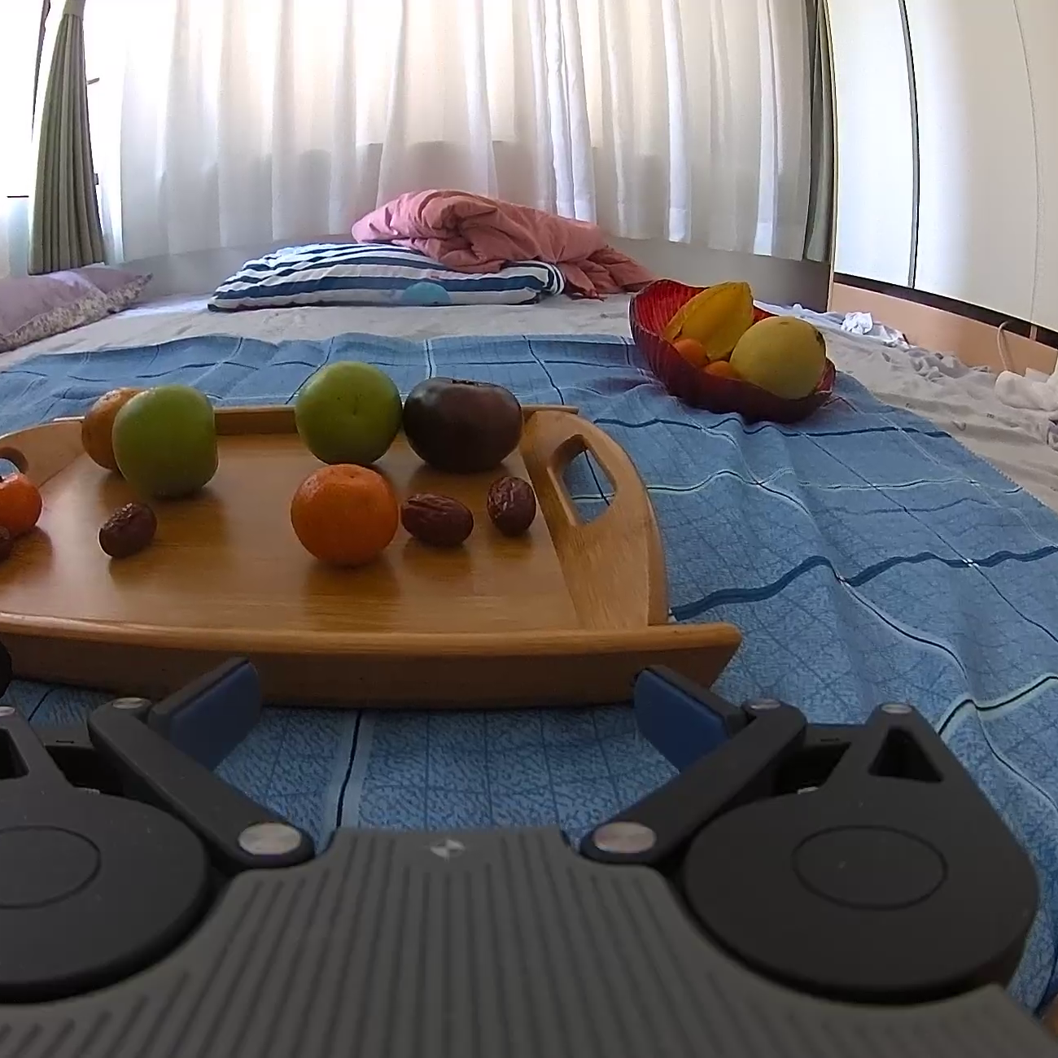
Operator: How does the striped pillow near (327, 273) compare with the dark purple-brown fruit near (463, 427) in distance from the camera? Answer farther or closer.
Robot: farther
Operator: Based on the photo, is the dark purple-brown fruit near (463, 427) too wide to grip with fingers that open to 0.091 metres? (yes/no)
Robot: No.
Operator: Determine whether the striped pillow near (327, 273) must move left or right to become horizontally centred in the image.
Robot: right
